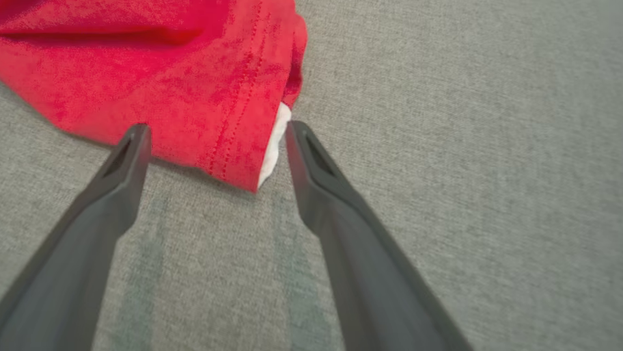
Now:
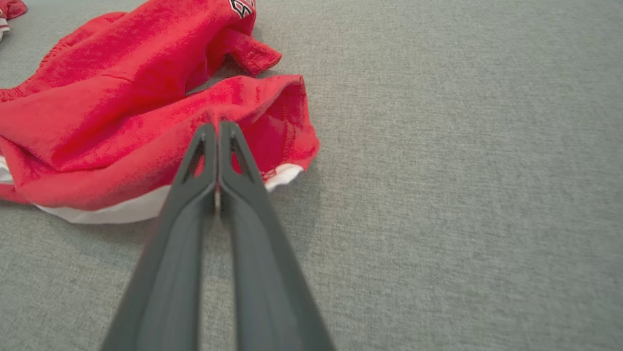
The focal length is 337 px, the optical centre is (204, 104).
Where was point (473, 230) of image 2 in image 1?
[471, 199]
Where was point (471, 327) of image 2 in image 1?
[452, 308]
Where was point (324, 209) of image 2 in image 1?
hidden
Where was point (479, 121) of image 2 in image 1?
[496, 80]
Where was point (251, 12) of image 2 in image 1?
out of view
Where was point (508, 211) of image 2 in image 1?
[513, 185]
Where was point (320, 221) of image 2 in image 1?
hidden
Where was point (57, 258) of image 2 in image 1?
out of view
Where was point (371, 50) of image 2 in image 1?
out of view
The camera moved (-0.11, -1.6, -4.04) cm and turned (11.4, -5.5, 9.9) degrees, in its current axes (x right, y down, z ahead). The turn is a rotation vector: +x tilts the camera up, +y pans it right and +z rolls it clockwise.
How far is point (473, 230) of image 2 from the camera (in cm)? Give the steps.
Match in image 1: (471, 199)
Lens distortion: too large to triangulate
Depth by eye: about 14.7 cm
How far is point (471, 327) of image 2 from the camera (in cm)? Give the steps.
Match in image 1: (452, 308)
Lens distortion: too large to triangulate
Depth by eye: about 12.3 cm
